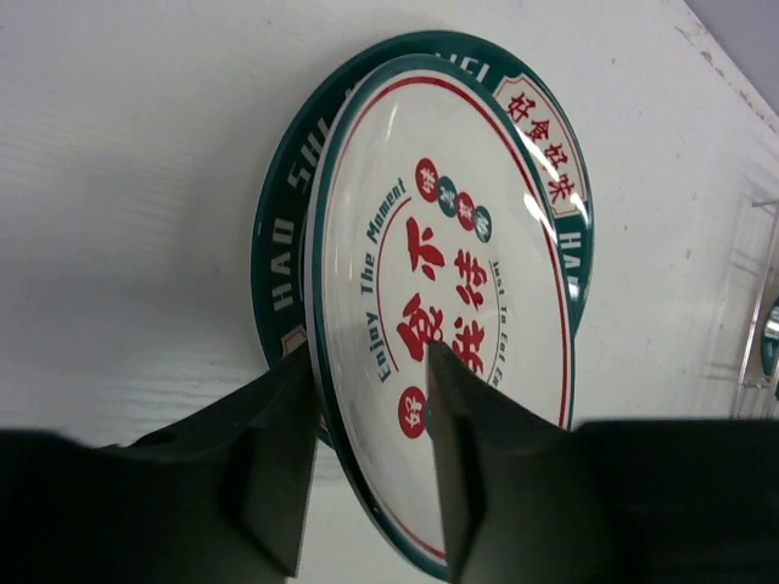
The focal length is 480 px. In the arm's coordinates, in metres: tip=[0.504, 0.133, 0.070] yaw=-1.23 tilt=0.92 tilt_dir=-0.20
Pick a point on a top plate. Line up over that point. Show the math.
Top plate: at (452, 292)
Spot straight below the gripper: (374, 350)
Offset right in the picture ~ 0.043 m
Offset up in the picture ~ 0.014 m
Picture right, in the arm's axes = (cos(yaw), sin(yaw)) = (cos(-1.23), sin(-1.23)) = (0.334, -0.942)
Picture up, in the arm's axes = (-sin(yaw), cos(yaw)) = (0.942, 0.334)
Move = offset right * picture right + offset up * picture up = 0.043 * (0.334, -0.942) + 0.014 * (0.942, 0.334) = (0.028, -0.036) m
Goal = tip + move = (0.504, 0.133) + (0.028, -0.036) = (0.532, 0.097) m
Distance to move = sqrt(0.028**2 + (-0.036)**2) = 0.046 m
Lined up to begin with (within 0.02 m)? 0.046 >= 0.02, so no
